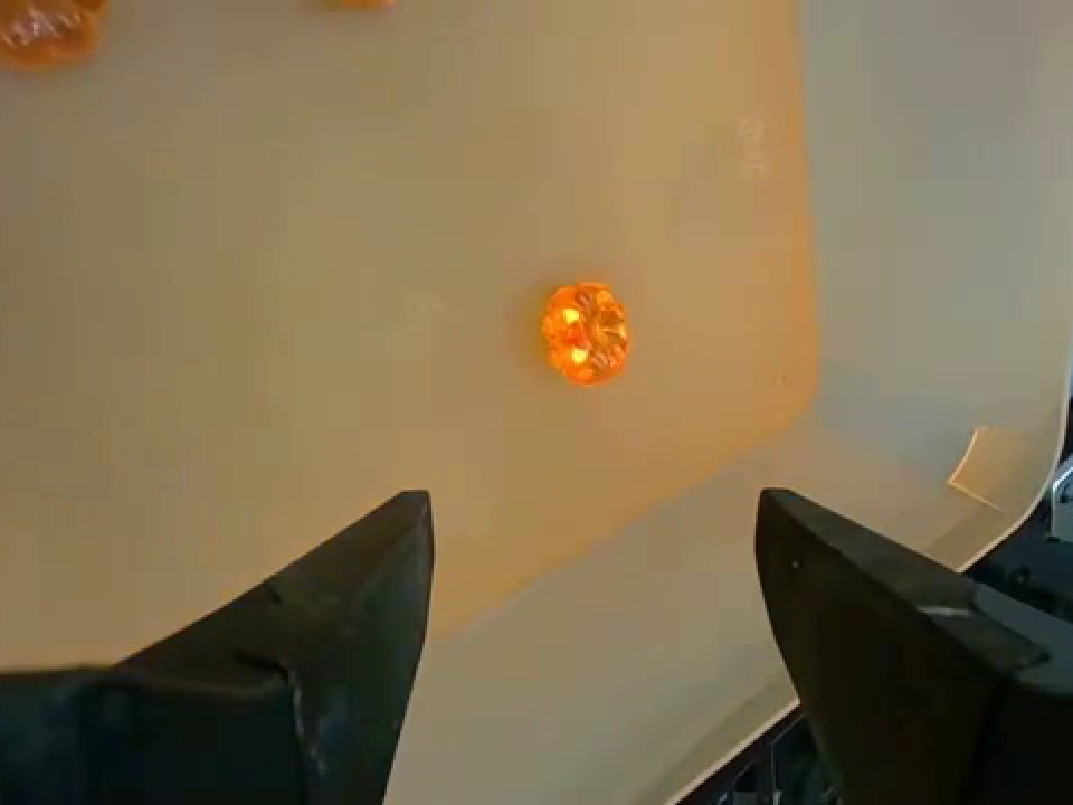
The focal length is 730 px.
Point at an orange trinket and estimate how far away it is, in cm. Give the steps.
Pixel: (584, 332)
Endpoints: (584, 282), (584, 383)
Apparent size = 383 − 282 = 101 px
Actual size ≈ 2.4 cm
Distance = focal length × actual size / apparent size = 730 × 2.4 / 101 = 17.3 cm
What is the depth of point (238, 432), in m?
0.146
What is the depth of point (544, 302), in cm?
17.1
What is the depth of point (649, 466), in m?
0.203
